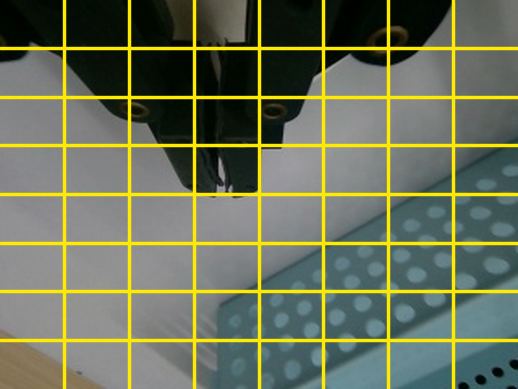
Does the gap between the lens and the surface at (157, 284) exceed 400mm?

no

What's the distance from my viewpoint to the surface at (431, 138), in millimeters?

approx. 198mm

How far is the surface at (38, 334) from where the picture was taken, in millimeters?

approx. 230mm

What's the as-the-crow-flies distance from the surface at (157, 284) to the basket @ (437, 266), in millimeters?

approx. 161mm

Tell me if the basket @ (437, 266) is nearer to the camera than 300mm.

yes

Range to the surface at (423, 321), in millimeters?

approx. 151mm

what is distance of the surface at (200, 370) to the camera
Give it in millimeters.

approx. 270mm

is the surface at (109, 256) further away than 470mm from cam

no

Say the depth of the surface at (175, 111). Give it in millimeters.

approx. 76mm

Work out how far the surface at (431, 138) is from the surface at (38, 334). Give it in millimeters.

approx. 274mm

